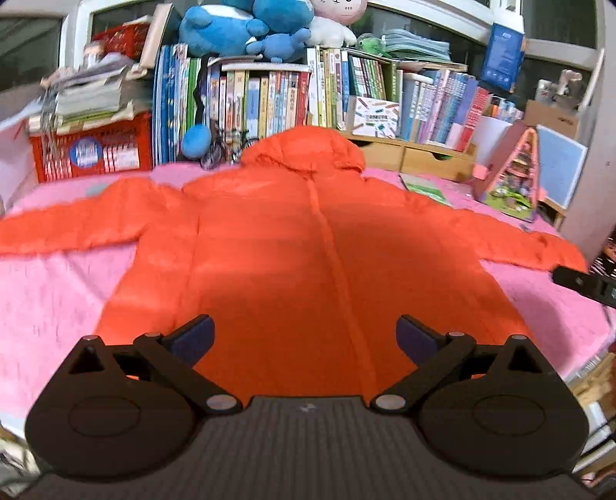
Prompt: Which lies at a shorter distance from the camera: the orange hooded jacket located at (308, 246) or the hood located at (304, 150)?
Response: the orange hooded jacket

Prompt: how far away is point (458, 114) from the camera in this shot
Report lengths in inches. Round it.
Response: 26 inches

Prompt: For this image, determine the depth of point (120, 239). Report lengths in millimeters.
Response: 305 millimeters

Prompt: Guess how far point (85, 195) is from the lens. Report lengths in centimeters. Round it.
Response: 45 centimeters

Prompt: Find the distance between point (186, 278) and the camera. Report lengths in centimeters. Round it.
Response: 27 centimeters

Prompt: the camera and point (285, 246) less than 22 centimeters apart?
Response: no

